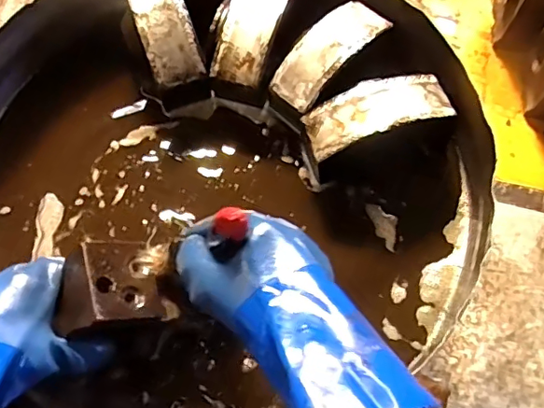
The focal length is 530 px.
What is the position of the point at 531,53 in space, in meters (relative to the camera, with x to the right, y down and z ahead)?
(0.521, -0.302, 1.044)

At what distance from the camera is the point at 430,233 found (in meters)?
0.60

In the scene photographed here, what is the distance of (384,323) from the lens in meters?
0.56

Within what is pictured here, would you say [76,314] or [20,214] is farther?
[20,214]

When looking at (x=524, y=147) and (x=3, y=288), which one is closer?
(x=3, y=288)

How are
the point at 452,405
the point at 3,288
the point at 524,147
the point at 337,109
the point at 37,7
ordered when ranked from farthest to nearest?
the point at 524,147 > the point at 452,405 > the point at 37,7 > the point at 337,109 > the point at 3,288

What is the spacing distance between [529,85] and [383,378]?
36.24 inches

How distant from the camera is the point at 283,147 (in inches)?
25.11

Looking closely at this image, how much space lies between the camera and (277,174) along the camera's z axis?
627 millimetres

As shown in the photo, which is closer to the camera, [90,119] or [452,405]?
[90,119]

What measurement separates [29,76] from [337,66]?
38.5cm

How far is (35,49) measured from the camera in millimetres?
651

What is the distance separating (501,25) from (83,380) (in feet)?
3.41

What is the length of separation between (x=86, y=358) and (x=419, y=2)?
1.05 m

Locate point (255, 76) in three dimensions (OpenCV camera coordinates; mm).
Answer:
(-19, -148, 615)

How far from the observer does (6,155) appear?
645 millimetres

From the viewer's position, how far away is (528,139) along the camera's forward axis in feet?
3.31

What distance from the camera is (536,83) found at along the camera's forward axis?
1.00 meters

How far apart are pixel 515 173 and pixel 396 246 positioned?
496 millimetres

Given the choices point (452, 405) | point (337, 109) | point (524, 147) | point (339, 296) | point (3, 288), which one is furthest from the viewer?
point (524, 147)

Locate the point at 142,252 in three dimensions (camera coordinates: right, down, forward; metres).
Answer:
(-0.120, 0.045, 0.498)

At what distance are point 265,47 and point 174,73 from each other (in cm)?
10.9

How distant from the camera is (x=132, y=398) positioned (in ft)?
1.74
